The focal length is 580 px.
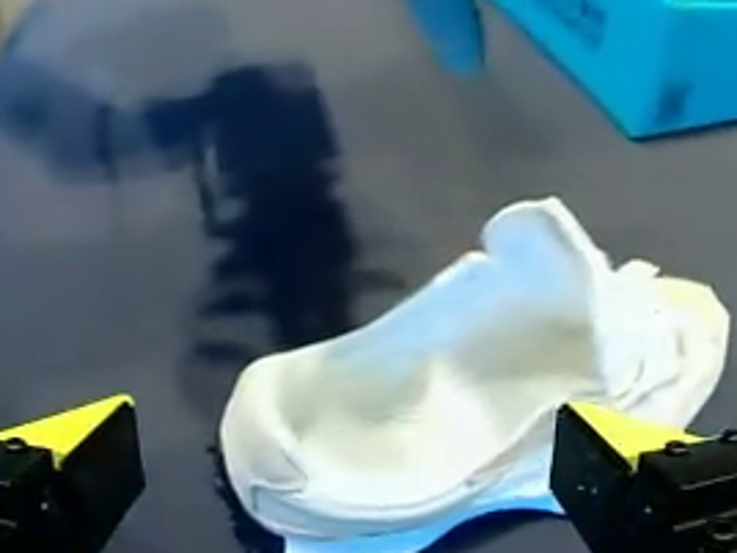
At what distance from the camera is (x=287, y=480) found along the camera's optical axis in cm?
19.8

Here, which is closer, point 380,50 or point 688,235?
point 688,235

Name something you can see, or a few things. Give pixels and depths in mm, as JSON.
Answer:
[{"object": "shoe", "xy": [463, 364], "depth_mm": 238}]

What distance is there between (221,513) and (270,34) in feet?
1.693

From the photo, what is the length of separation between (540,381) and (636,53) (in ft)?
1.210

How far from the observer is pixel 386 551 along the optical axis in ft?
0.844

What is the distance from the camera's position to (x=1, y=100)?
52.8 centimetres

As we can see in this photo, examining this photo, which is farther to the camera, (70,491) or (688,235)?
(688,235)

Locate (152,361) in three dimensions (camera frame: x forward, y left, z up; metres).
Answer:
(0.337, 0.131, -0.055)

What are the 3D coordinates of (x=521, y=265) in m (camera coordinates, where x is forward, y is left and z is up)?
(0.220, -0.059, 0.003)

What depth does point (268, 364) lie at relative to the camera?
0.207 metres

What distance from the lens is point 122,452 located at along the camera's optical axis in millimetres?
97

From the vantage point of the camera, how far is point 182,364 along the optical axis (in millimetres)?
338

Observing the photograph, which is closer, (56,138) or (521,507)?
(521,507)

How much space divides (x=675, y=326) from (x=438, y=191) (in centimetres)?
22.1

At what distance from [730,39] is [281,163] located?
424 millimetres

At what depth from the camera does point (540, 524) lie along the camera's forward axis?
27.8 cm

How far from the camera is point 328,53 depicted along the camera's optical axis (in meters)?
0.576
